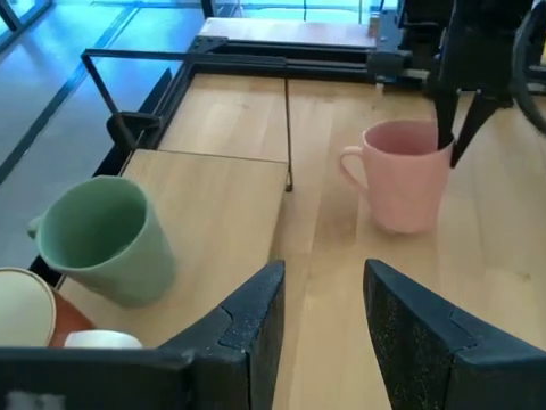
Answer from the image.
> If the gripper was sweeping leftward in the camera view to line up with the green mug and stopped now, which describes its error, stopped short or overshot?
stopped short
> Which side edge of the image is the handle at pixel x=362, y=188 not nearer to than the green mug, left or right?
left
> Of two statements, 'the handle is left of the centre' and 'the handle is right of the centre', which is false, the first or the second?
the first
